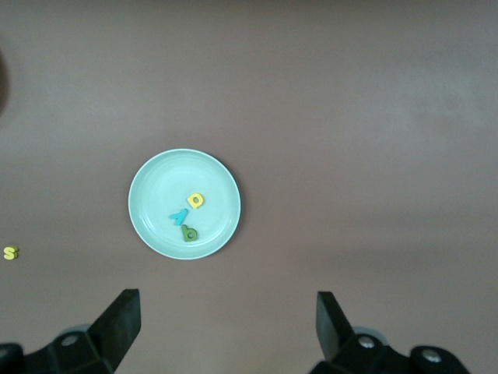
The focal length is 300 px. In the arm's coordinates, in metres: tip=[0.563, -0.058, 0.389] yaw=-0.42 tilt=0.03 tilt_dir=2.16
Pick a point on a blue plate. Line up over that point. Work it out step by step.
Blue plate: pixel (175, 174)
Going straight down, the gripper lands at: (247, 198)
Error right in the picture ~ -0.129 m
Error up in the picture ~ 0.045 m
Picture right, in the arm's axes = (cos(yaw), sin(yaw)) = (cos(-0.42), sin(-0.42)) = (0.913, -0.408)
Picture up, in the arm's axes = (-sin(yaw), cos(yaw)) = (0.408, 0.913)
Move = error right * picture right + error up * picture up = -0.129 * (0.913, -0.408) + 0.045 * (0.408, 0.913) = (-0.099, 0.094) m
Target = tip + move = (0.563, -0.058) + (-0.099, 0.094) = (0.464, 0.036) m
Length of the move = sqrt((-0.099)**2 + 0.094**2) = 0.137 m
Already lined up (within 0.02 m)? 0.137 >= 0.02, so no
